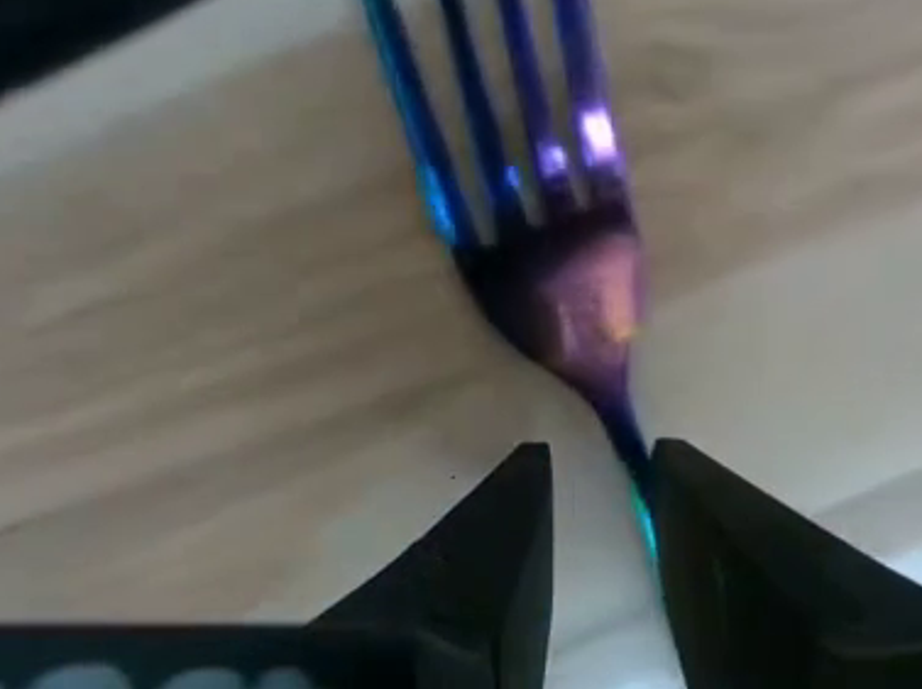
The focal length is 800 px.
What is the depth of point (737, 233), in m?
0.103
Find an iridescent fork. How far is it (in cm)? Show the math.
Position in the image: (551, 267)
Opposite edges: (445, 239), (628, 193)
Size in the image = √((628 - 445)² + (239 - 193)²) = 189 px
True size ≈ 2.3 cm
Distance from the camera = focal length × true size / size in the image = 800 × 2.3 / 189 = 9.7 cm
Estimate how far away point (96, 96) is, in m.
0.085
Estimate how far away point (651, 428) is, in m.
0.110
